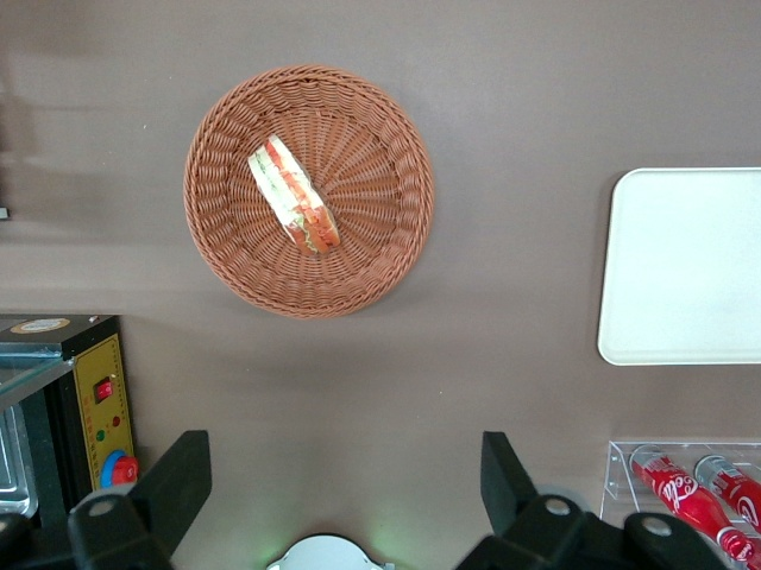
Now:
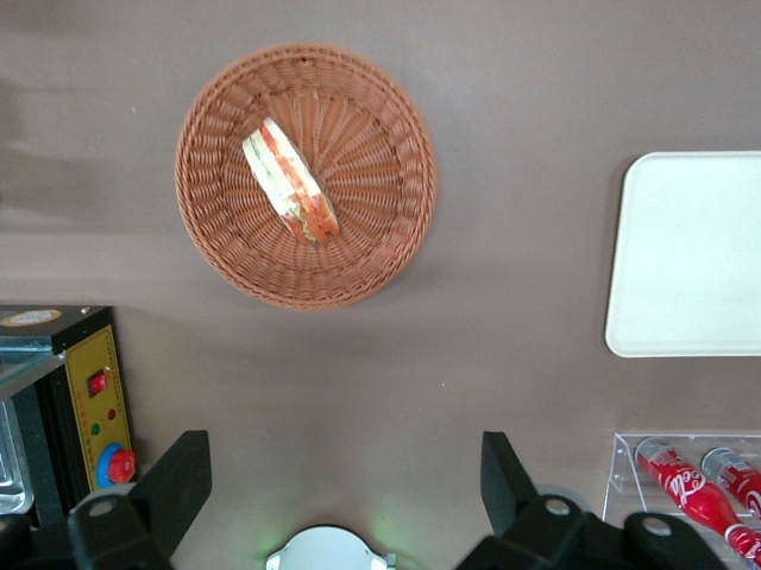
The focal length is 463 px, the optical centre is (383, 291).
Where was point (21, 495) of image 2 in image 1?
[26, 501]
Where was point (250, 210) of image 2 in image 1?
[254, 222]
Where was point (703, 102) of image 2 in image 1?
[685, 121]
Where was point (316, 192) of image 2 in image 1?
[319, 205]
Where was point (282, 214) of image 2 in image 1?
[286, 225]
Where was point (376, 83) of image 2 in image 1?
[375, 102]
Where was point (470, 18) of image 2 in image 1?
[464, 42]
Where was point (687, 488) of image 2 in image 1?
[680, 493]
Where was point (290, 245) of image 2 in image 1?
[293, 256]
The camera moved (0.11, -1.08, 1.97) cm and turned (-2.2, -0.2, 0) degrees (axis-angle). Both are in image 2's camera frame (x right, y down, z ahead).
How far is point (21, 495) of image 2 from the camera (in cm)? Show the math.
Match in image 1: (26, 501)
Lens distortion: small
Corrected for the turn = (26, 501) rotated by (2.2, 0.2, 0) degrees = (34, 479)
Parallax in y = 479 - 495 = -16 px
Pixels from centre = 479 - 291 = 188 px
Depth = (focal length · move down - pixels from centre · move ahead) / parallax = (463 · (-1.08) - 188 · 1.97) / (-16) = (-500.04 - 370.36) / (-16) = -870.4 / (-16) = 54.4 cm
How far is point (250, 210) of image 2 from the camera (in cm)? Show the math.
Match in image 1: (254, 222)
Lens distortion: small
Corrected for the turn = (254, 222) rotated by (2.2, 0.2, 0) degrees = (255, 204)
Parallax in y = 204 - 210 = -6 px, too small to triangulate
Estimated depth ≈ 56.7 cm
